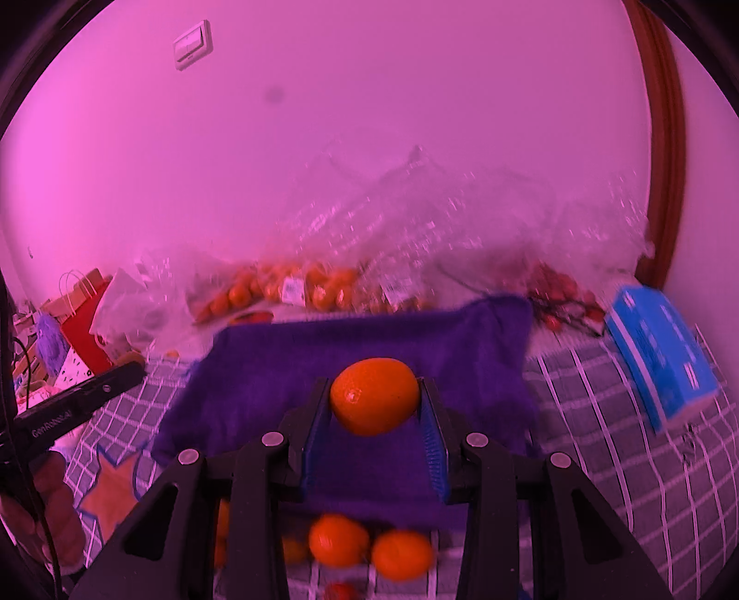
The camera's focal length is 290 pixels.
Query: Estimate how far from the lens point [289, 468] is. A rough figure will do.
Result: I'd estimate 68 mm.
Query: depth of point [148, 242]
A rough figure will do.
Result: Maybe 525 mm.
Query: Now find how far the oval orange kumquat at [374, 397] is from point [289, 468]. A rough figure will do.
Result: 42 mm
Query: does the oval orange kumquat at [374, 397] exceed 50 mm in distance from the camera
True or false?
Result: True
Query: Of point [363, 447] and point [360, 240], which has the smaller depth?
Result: Point [363, 447] is nearer the lens.
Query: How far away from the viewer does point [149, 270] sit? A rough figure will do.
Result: 324 mm or so.
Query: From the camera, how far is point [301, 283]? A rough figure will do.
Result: It's roughly 406 mm from the lens.
